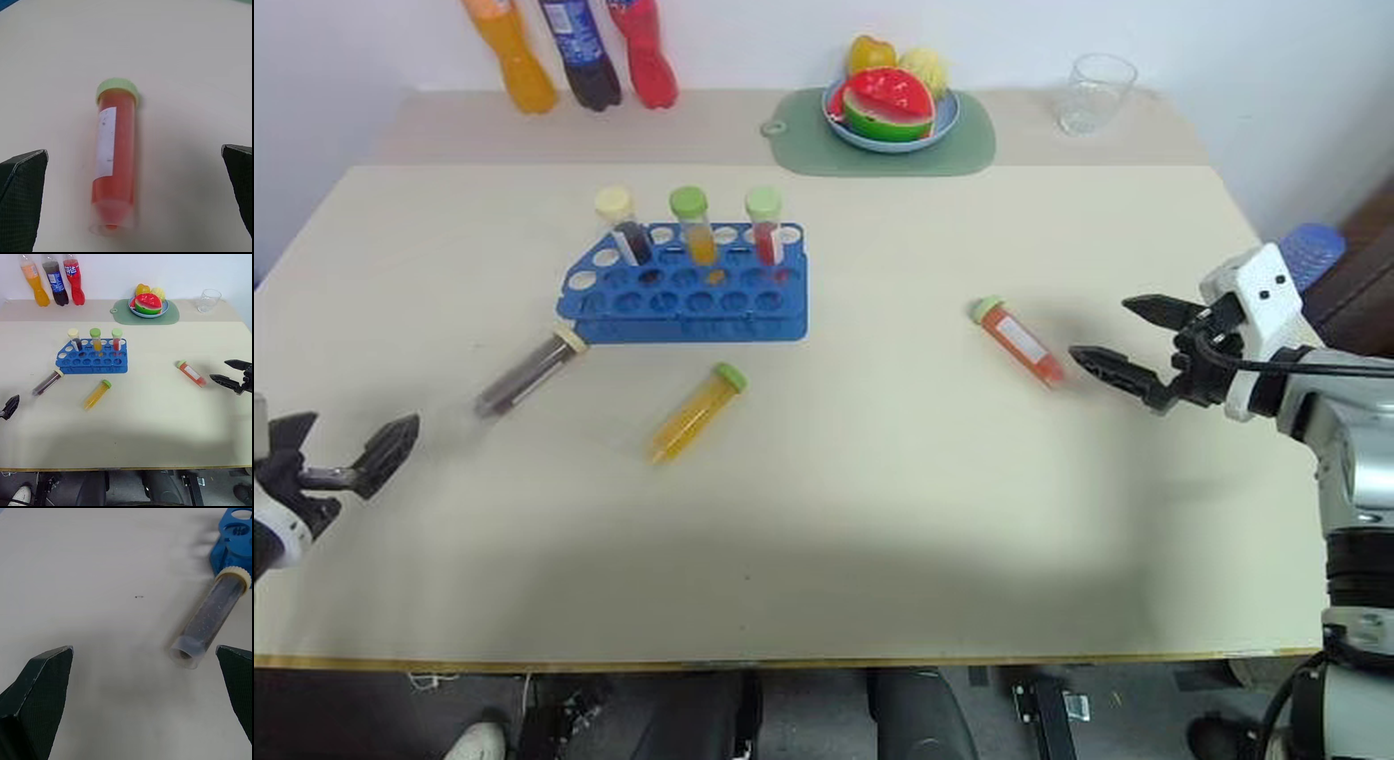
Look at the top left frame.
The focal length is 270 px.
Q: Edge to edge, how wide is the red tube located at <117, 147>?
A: about 24mm
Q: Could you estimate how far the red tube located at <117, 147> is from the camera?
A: about 170mm
